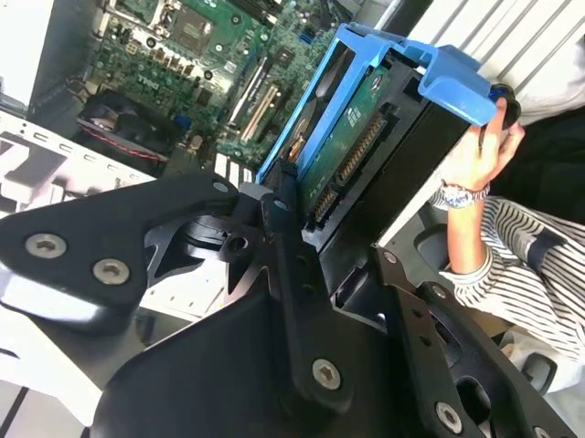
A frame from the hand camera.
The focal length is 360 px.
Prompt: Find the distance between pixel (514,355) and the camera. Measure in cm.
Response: 211.4 centimetres

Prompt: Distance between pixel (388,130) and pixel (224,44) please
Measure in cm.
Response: 39.0 centimetres

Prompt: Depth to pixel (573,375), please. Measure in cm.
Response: 210.8 centimetres

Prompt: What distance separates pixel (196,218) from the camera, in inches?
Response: 4.0 inches

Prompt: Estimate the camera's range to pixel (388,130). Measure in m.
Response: 0.116 metres

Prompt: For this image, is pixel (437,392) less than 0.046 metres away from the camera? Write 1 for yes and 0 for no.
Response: 0

